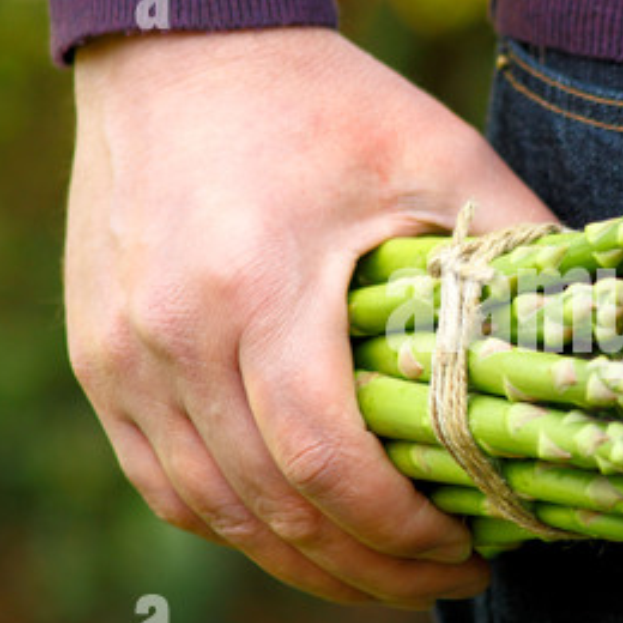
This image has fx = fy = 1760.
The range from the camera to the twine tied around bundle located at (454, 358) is 40.2 cm.
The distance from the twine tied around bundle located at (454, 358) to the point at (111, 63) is 12.2 cm.
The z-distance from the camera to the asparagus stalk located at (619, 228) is 39.0 cm.
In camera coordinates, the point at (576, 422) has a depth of 38.2 cm.
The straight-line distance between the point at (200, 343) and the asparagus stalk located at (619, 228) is 10.5 cm.
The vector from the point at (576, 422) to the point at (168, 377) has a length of 10.9 cm.
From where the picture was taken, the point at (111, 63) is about 44.4 cm away.
